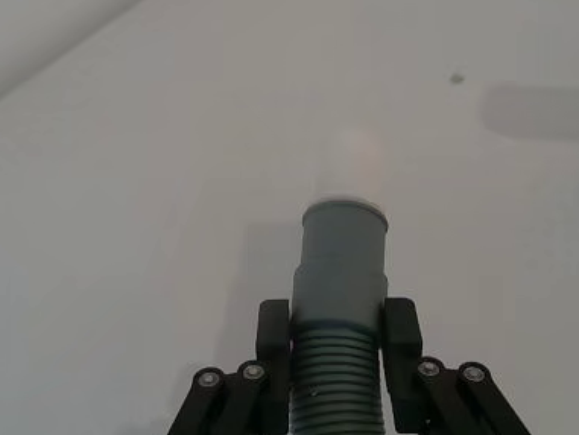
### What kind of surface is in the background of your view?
It is a plain, smooth, whitish surface with a small dark spot on it.

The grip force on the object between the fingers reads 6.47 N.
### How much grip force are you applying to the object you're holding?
6.47 N

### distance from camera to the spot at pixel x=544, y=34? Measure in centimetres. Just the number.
28.2

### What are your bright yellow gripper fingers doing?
They're black, not yellow; they're gripping a grey ribbed tube.

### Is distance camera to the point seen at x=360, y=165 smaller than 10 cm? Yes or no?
no

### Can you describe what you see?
My two black gripper fingers are on either side of a grey tube with a ribbed lower part and a smooth end, against a plain off-white surface.

